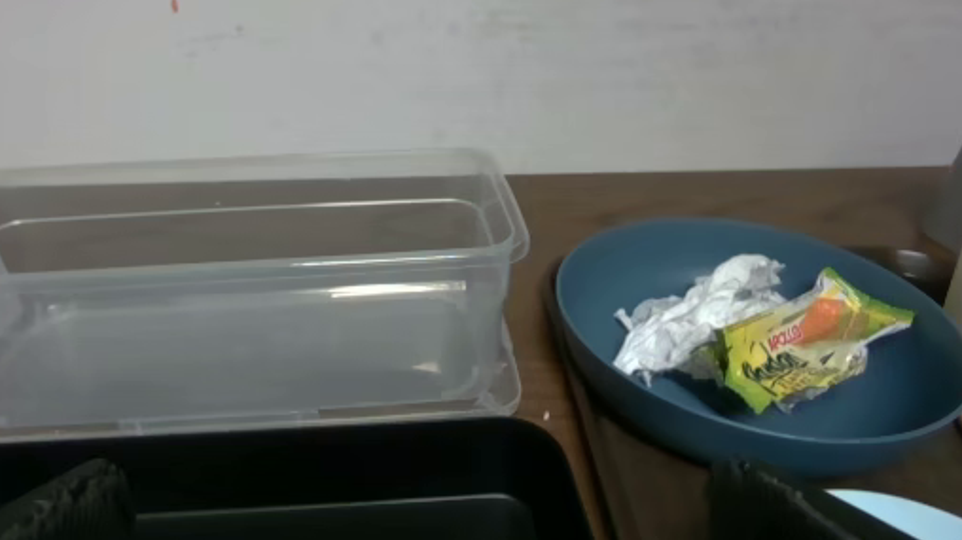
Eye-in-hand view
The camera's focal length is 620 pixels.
Aligning the TCP with the white tissue requires a shift to the right.
With the gripper as reference, the bowl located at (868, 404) sits to the right.
The white tissue lies ahead of the gripper tips, along the gripper axis, by 223 millimeters.
